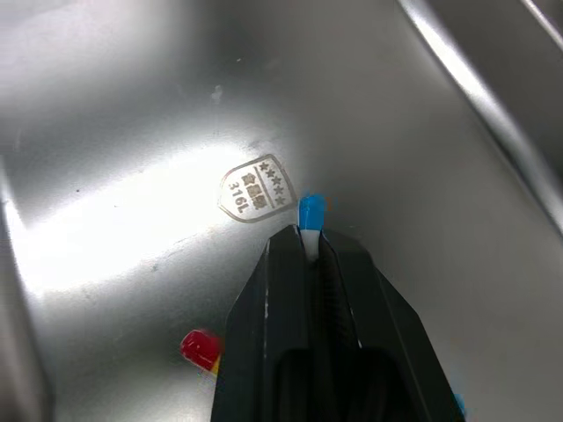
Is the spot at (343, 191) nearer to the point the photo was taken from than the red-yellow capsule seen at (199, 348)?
no
